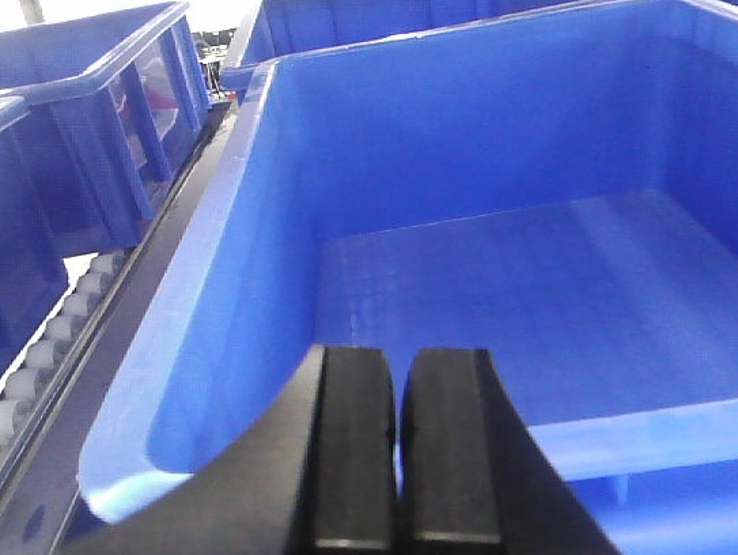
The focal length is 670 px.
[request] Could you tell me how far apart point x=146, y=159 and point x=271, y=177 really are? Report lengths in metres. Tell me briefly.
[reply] Between point x=146, y=159 and point x=271, y=177, the distance is 0.361 metres.
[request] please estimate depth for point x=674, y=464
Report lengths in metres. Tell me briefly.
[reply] Measured from the camera, point x=674, y=464 is 0.147 metres away.
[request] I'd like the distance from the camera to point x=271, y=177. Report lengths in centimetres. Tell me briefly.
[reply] The range from the camera to point x=271, y=177 is 40.2 centimetres.
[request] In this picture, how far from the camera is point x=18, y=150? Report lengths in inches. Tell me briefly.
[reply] The range from the camera to point x=18, y=150 is 21.0 inches.
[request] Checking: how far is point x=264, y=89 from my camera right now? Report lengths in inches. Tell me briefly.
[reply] Point x=264, y=89 has a depth from the camera of 17.2 inches.
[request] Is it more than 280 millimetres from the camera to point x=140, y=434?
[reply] no
